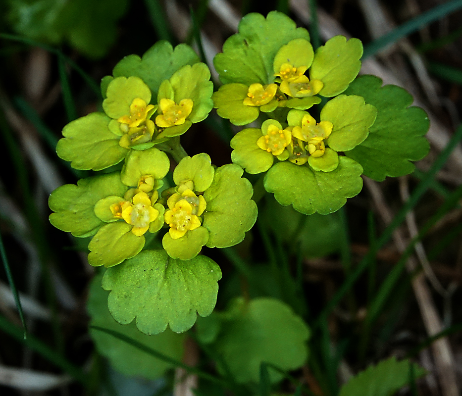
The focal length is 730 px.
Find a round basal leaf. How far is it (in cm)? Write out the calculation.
Location: (162, 290)
Endpoints: (109, 294), (217, 287)
Size in the image = √((217 - 109)² + (294 - 287)²) = 108 px
Physical size ≈ 1.8 cm
Distance from the camera = focal length · physical size / size in the image = 730 · 1.8 / 108 = 12.2 cm
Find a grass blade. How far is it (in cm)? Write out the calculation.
Location: (159, 354)
Endpoints: (90, 325), (223, 383)
Size in the image = √((223 - 90)² + (383 - 325)²) = 145 px
Physical size ≈ 2.8 cm
Distance from the camera = focal length · physical size / size in the image = 730 · 2.8 / 145 = 14.1 cm
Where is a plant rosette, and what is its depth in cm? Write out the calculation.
Location: (139, 110)
Endpoints: (64, 159), (205, 65)
Size in the image = √((205 - 64)² + (159 - 65)²) = 169 px
Physical size ≈ 2.9 cm
Distance from the camera = focal length · physical size / size in the image = 730 · 2.9 / 169 = 12.5 cm
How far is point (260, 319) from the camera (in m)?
0.163
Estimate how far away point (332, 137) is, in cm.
12.0
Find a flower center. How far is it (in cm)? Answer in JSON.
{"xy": [173, 112], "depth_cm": 12.3}
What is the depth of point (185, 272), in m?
0.119
